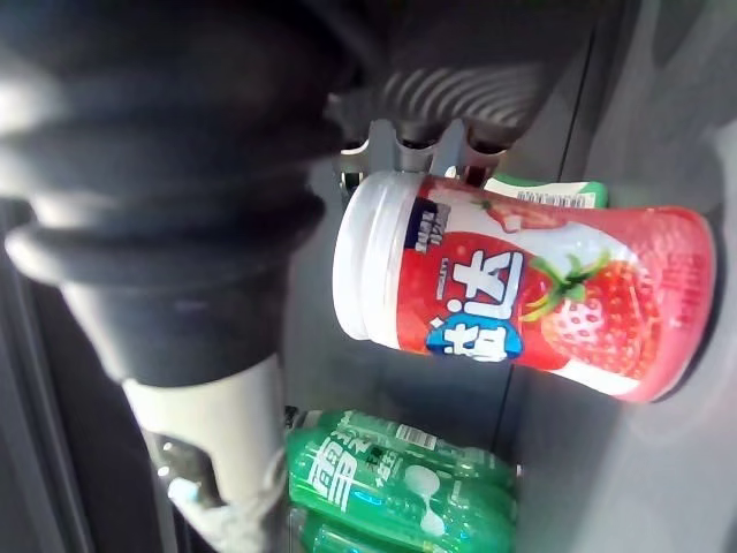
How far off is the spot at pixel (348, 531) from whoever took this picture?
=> 0.290 metres
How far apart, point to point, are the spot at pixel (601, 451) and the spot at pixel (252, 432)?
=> 0.140 metres
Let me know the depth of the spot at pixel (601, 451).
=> 0.138 metres
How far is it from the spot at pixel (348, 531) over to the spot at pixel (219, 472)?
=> 0.273 metres
